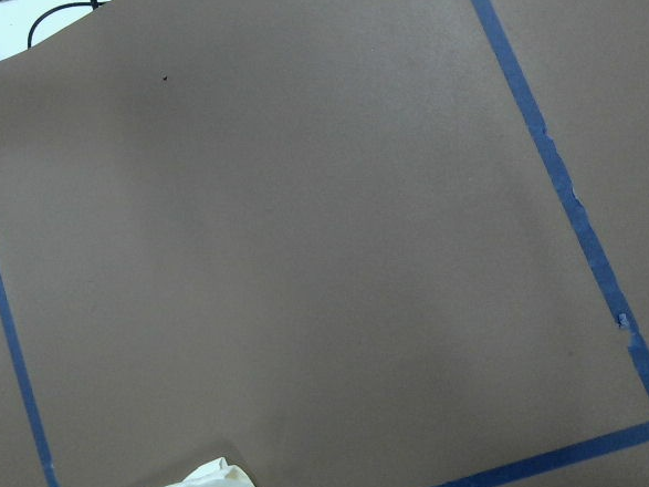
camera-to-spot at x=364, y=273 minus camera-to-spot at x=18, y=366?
about -6.2 cm
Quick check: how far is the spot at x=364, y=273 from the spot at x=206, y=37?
about 20.5 cm
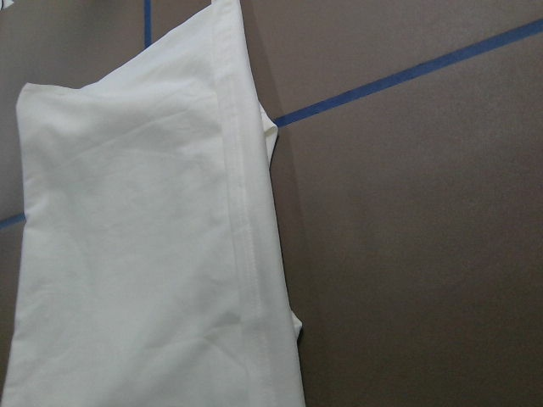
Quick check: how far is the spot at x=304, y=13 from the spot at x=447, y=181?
about 21.2 cm
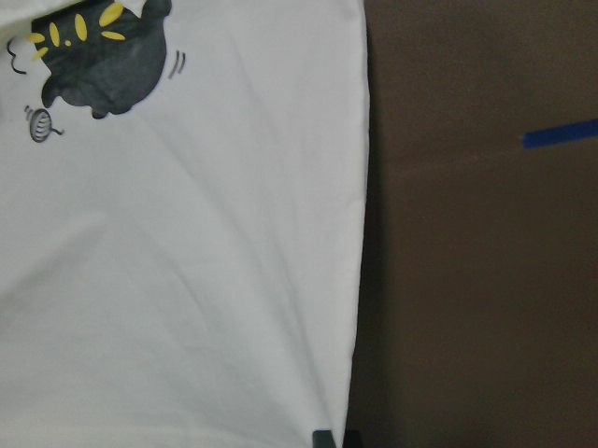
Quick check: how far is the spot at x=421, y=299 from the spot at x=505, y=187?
about 8.7 cm
